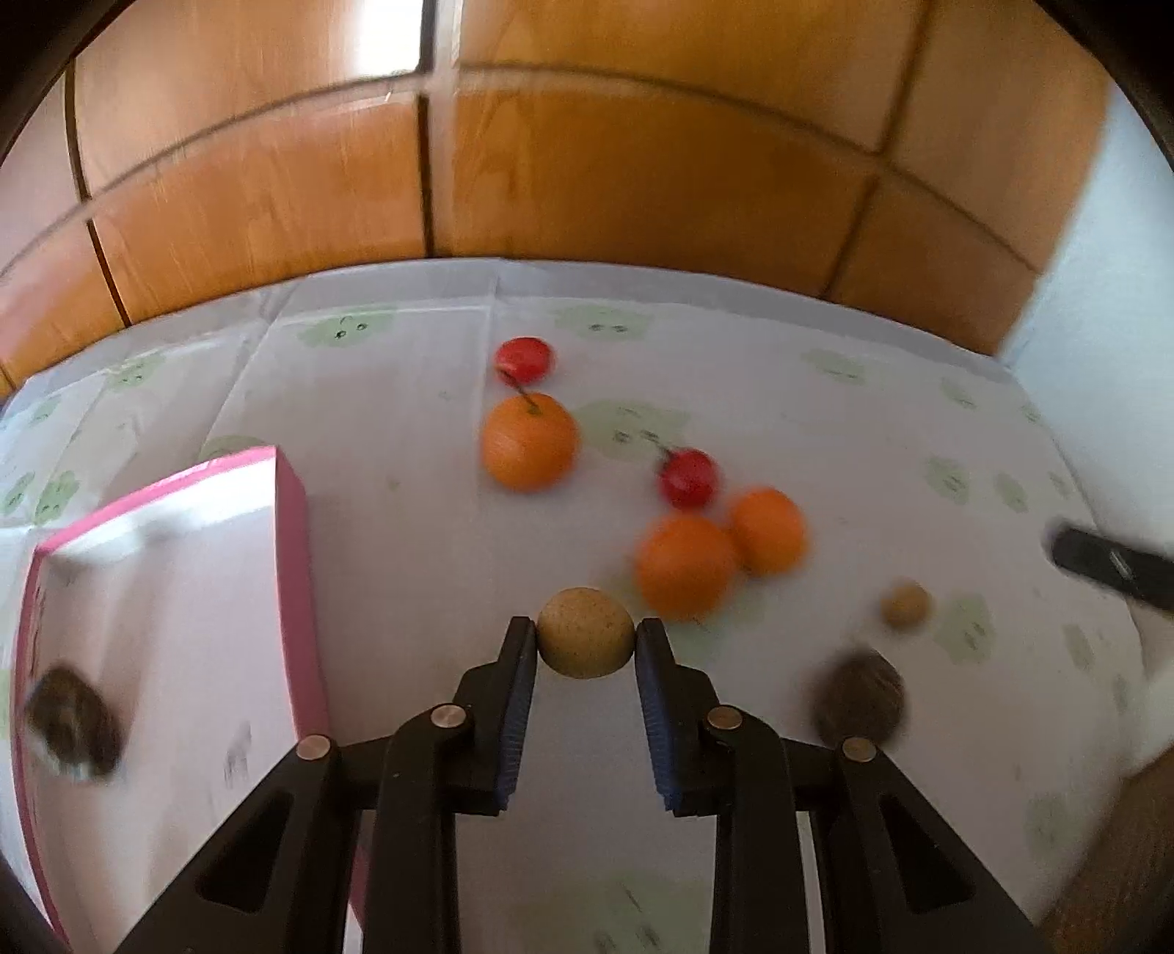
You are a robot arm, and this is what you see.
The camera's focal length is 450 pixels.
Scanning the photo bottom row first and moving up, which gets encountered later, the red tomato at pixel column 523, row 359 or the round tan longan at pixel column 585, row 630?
the red tomato
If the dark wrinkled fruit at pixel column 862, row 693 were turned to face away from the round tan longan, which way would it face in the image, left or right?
right
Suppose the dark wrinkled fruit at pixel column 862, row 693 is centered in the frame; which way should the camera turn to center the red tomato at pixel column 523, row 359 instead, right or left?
left
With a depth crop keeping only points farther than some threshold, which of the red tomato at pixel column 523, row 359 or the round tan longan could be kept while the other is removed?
the red tomato
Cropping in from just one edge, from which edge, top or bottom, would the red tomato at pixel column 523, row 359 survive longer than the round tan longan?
bottom
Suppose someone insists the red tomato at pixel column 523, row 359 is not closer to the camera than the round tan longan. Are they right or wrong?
right
